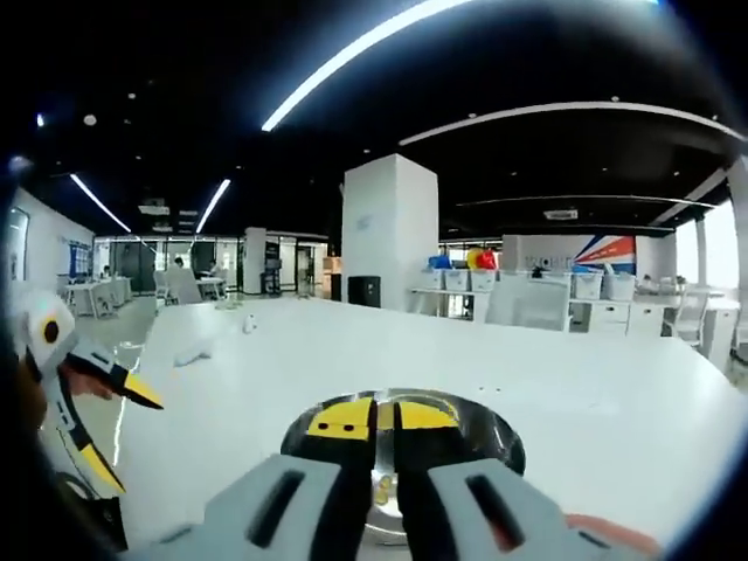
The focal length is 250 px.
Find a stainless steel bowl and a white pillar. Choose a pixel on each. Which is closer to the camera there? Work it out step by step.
Stainless steel bowl: pixel (484, 429), depth: about 18.2 cm
White pillar: pixel (390, 193), depth: about 302.4 cm
Compare the depths: 18.2 < 302.4
Answer: stainless steel bowl
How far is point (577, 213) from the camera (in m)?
4.741
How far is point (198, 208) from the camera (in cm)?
469.1
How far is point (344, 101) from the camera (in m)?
2.092
